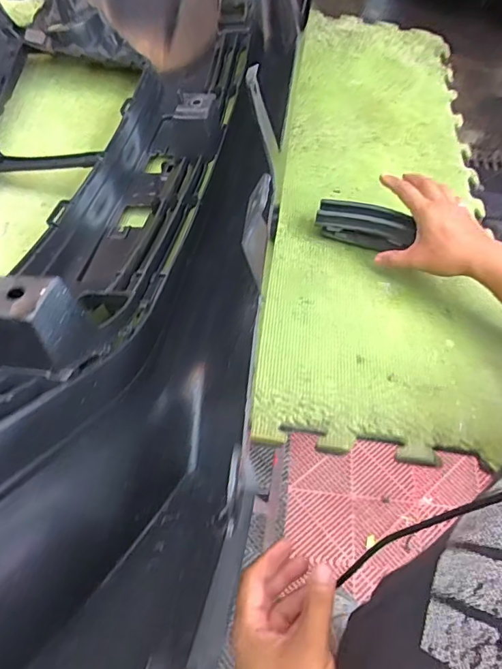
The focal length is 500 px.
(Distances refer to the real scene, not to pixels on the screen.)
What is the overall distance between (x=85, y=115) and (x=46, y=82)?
15.5 centimetres

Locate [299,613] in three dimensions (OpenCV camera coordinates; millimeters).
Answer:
(42, 246, 442)

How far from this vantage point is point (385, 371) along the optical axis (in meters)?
0.57

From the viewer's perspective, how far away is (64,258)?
0.62 metres

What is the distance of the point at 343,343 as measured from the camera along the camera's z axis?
0.59 metres

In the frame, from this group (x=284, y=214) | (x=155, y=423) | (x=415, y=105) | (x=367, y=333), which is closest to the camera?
(x=155, y=423)

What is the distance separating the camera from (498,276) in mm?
587

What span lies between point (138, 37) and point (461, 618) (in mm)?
1261

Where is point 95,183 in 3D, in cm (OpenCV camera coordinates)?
(-22.2, -21.6, 71.8)

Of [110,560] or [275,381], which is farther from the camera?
[275,381]

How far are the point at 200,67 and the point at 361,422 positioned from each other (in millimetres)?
799

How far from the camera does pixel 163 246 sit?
1.781 ft

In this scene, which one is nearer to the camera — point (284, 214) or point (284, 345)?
point (284, 345)

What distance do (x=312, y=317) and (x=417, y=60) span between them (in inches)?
31.62

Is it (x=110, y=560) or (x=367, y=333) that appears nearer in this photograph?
(x=110, y=560)

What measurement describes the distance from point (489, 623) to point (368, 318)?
15.72 inches

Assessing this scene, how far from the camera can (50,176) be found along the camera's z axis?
0.75 metres

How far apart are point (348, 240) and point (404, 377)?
0.778 ft

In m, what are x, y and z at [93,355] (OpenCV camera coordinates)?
(-0.115, 0.015, 0.366)

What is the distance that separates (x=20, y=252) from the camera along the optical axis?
68.0cm

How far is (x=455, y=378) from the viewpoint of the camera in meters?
0.57

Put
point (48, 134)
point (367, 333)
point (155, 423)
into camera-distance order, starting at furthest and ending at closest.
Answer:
1. point (48, 134)
2. point (367, 333)
3. point (155, 423)

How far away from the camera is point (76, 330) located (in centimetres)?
34.7
